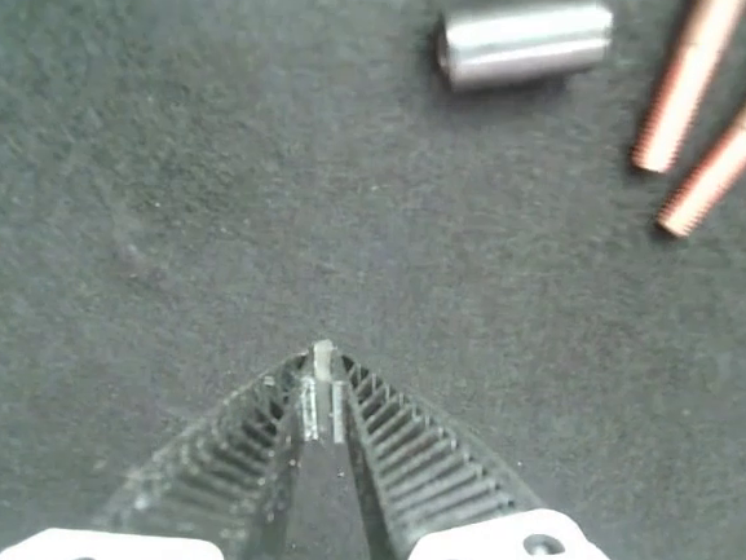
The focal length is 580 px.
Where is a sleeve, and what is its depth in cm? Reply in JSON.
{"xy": [526, 39], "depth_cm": 12.7}
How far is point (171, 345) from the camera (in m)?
0.158
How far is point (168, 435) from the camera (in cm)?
16.7
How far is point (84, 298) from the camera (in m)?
0.152
